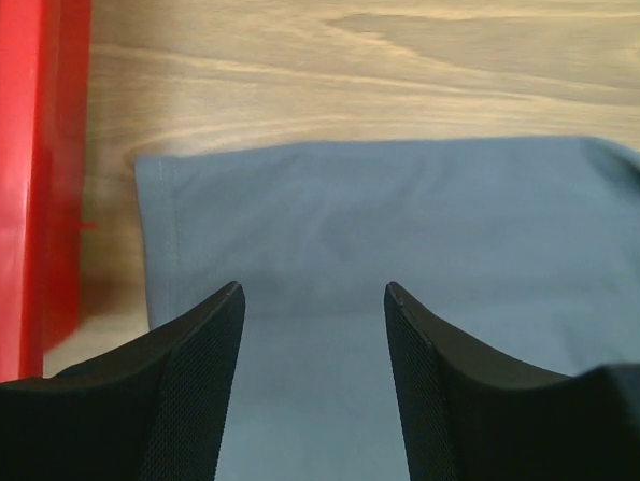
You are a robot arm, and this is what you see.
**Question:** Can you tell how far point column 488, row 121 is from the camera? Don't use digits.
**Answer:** nine inches

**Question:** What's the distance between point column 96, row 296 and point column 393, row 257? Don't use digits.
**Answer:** six inches

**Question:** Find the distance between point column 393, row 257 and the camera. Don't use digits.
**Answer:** nine inches

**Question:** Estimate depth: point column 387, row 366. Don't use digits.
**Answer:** nine inches

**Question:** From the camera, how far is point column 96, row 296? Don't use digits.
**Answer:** nine inches

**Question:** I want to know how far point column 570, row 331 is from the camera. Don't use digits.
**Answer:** ten inches

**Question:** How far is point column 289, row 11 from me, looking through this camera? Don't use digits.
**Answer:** nine inches

